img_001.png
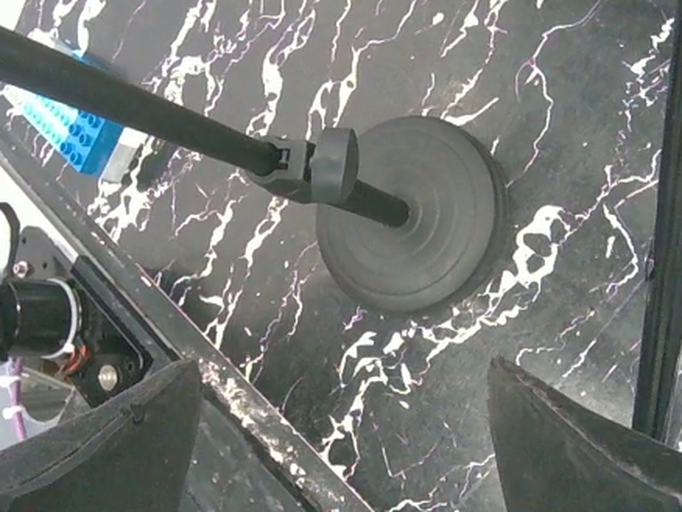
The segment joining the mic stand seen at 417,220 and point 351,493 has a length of 6.7 inches.
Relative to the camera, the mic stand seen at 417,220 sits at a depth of 14.0 inches.
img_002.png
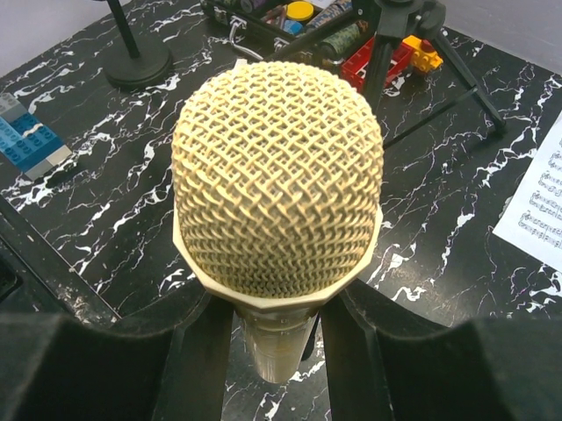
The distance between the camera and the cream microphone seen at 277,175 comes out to 2.3 inches.
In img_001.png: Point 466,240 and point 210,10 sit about 10.6 inches from each other.
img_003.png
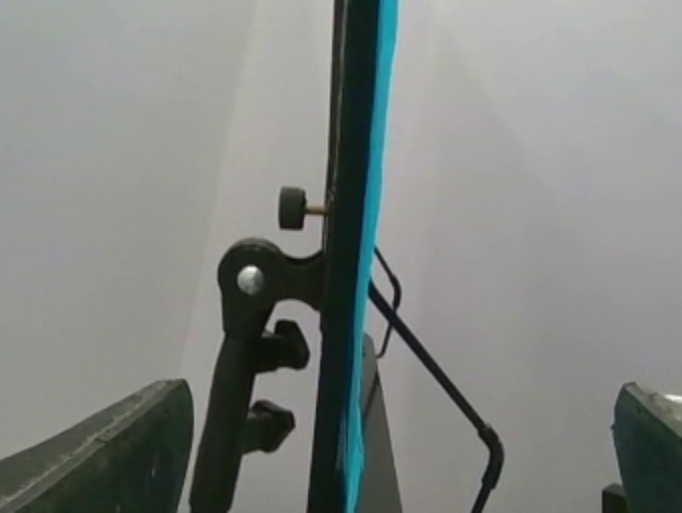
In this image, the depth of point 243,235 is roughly 41.0 inches.
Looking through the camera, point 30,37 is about 28.4 inches away.
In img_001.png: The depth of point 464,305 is 13.3 inches.
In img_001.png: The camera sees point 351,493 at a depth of 14.4 inches.
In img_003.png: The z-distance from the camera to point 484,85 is 33.5 inches.
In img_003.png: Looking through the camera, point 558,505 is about 34.7 inches away.
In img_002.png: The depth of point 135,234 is 17.1 inches.
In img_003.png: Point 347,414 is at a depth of 6.6 inches.
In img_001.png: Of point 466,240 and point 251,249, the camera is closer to point 466,240.
